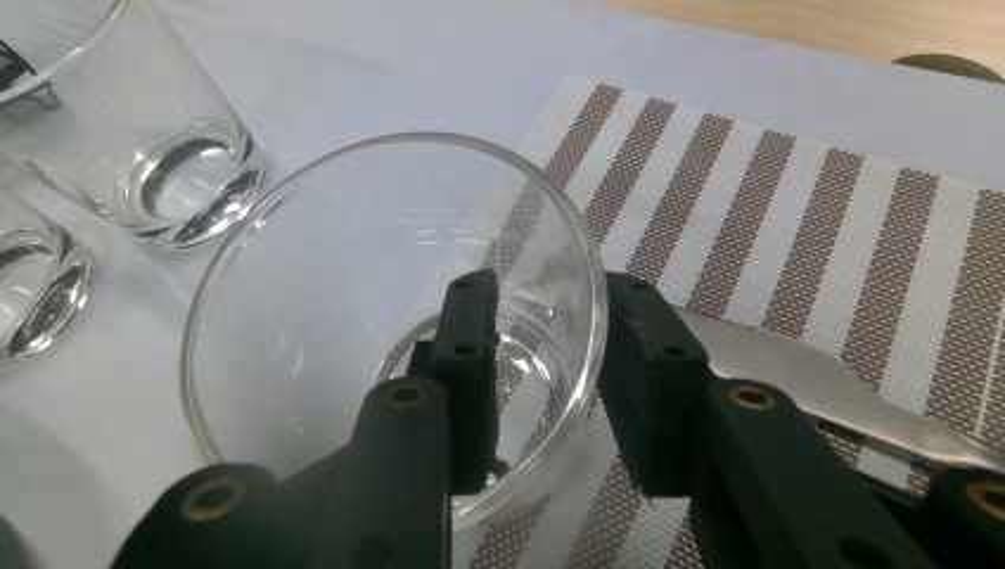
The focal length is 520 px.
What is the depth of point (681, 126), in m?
0.198
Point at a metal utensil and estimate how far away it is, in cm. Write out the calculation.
Pixel: (828, 385)
Edges: (827, 420), (850, 370)
Size in the image = √((850 − 827)² + (420 − 370)²) = 55 px
Real size ≈ 1.6 cm
Distance = focal length × real size / size in the image = 520 × 1.6 / 55 = 15.1 cm
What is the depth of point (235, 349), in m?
0.119
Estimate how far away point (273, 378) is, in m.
0.137
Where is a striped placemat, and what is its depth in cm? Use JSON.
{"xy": [828, 214], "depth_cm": 17.1}
